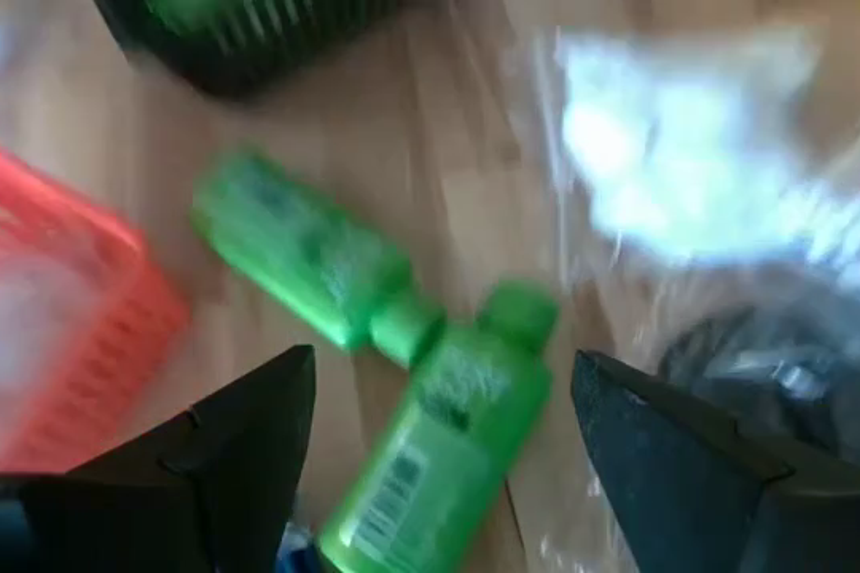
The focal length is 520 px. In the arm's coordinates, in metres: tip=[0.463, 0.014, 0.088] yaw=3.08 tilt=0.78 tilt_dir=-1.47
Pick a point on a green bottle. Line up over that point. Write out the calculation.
Green bottle: pixel (402, 527)
Where the gripper would land: (459, 416)
Gap right in the picture ≈ -0.017 m
Gap up in the picture ≈ -0.029 m
Picture right, in the arm's axes = (cos(yaw), sin(yaw)) = (cos(3.08), sin(3.08)) = (-0.998, 0.062)
Picture up, in the arm's axes = (-sin(yaw), cos(yaw)) = (-0.062, -0.998)
Move = gap right × picture right + gap up × picture up = -0.017 × (-0.998, 0.062) + (-0.029) × (-0.062, -0.998) = (0.019, 0.028) m
New position = tip + move = (0.463, 0.014) + (0.019, 0.028) = (0.482, 0.042) m
Length of the move = √(0.019² + 0.028²) = 0.034 m
Already lined up (within 0.02 m)? 0.034 ≥ 0.02, so no
